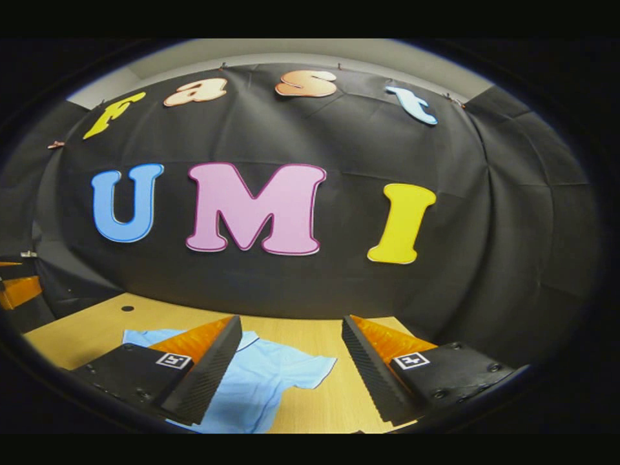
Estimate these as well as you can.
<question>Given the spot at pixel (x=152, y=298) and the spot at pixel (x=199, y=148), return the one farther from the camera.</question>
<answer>spot at pixel (x=152, y=298)</answer>
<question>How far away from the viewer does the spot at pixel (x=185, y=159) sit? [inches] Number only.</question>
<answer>17.3</answer>
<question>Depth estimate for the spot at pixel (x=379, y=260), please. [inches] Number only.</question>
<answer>23.2</answer>
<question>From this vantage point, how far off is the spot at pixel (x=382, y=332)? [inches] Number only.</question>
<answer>4.2</answer>
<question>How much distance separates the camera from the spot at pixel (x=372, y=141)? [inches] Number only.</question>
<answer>19.1</answer>
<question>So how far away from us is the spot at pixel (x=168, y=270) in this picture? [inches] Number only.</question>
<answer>20.6</answer>
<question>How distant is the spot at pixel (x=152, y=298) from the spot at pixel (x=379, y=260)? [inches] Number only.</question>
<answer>35.7</answer>
